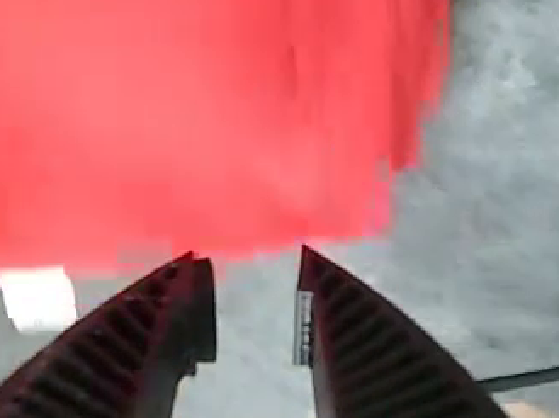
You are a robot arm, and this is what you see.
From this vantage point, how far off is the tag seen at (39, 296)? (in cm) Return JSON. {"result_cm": 20.1}
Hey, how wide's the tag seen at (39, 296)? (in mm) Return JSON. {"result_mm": 18}
